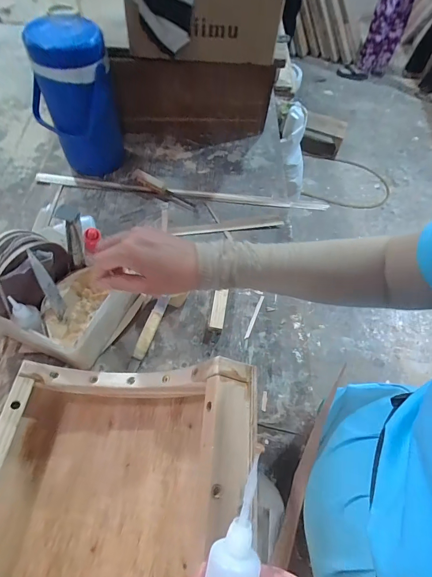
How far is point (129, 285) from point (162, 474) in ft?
0.707

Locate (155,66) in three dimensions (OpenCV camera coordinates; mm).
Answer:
(-118, -434, 633)

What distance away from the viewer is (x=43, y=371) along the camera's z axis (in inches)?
15.67

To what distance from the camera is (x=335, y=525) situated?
0.290m

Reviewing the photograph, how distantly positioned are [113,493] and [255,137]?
2.454ft

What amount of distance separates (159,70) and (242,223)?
1.136 feet

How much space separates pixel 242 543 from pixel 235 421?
0.359 ft

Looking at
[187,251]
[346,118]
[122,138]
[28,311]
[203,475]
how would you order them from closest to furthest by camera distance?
1. [203,475]
2. [187,251]
3. [28,311]
4. [122,138]
5. [346,118]

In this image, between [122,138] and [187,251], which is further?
[122,138]

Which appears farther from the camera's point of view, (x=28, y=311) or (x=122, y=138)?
(x=122, y=138)

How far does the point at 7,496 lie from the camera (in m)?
0.359

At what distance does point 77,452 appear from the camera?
395mm

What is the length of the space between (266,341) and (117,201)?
397 mm

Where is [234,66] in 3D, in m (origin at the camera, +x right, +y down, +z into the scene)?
(0.035, -0.416, 0.608)

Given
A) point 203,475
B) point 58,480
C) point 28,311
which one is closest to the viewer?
point 203,475

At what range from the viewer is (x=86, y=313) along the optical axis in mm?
469

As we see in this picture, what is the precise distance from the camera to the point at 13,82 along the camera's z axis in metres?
0.832

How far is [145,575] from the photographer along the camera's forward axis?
0.319 meters

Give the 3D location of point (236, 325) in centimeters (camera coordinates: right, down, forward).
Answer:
(3.3, 5.9, 51.7)

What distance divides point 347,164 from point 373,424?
2105mm

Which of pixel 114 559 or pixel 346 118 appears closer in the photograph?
pixel 114 559

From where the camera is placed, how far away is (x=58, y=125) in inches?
22.85

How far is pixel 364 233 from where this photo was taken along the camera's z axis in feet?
6.090
